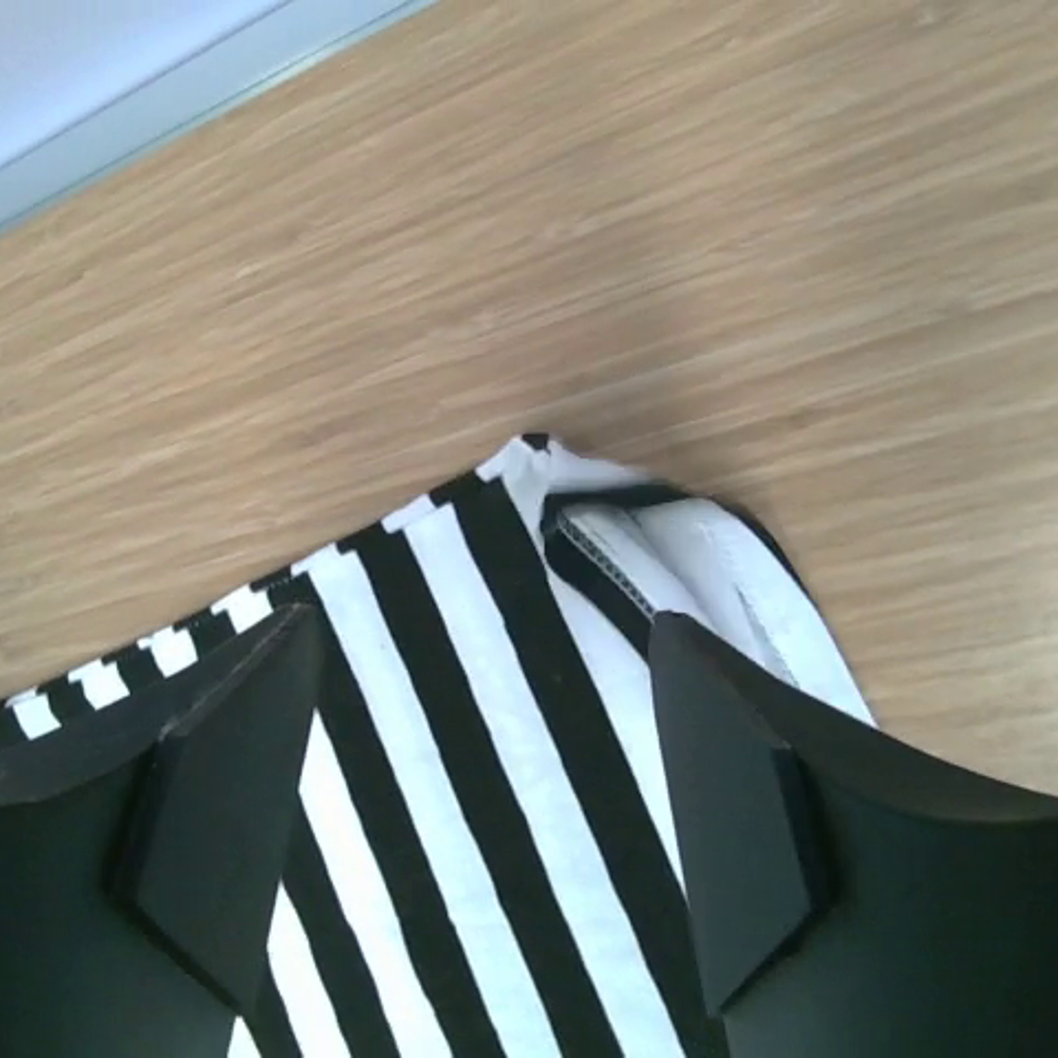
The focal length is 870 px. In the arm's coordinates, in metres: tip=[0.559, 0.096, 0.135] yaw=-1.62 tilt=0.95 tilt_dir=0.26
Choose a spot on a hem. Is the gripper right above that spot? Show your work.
Hem: pixel (607, 560)
Spot straight below the gripper: (626, 597)
Gap right in the picture ≈ -0.007 m
Gap up in the picture ≈ 0.011 m
Picture right, in the arm's axes = (cos(yaw), sin(yaw)) = (cos(-1.62), sin(-1.62)) = (-0.049, -0.999)
Picture up, in the arm's axes = (-sin(yaw), cos(yaw)) = (0.999, -0.049)
Move = gap right × picture right + gap up × picture up = -0.007 × (-0.049, -0.999) + 0.011 × (0.999, -0.049) = (0.011, 0.006) m
New position = tip + move = (0.559, 0.096) + (0.011, 0.006) = (0.570, 0.102) m
Distance to move = √(0.011² + 0.006²) = 0.013 m
Lined up (within 0.02 m)? 0.013 < 0.02, so yes
